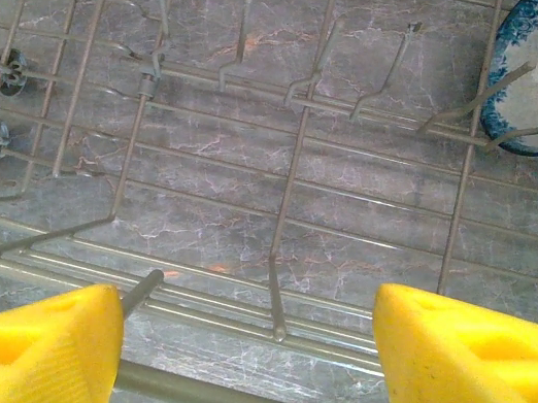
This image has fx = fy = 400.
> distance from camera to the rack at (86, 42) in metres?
0.312
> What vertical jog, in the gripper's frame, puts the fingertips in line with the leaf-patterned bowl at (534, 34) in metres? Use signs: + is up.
0.029
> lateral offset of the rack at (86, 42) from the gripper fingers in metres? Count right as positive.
-0.124
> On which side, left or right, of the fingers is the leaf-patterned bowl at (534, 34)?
right
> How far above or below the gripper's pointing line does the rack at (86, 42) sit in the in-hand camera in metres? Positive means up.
0.013
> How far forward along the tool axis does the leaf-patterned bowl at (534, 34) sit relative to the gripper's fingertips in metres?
0.194
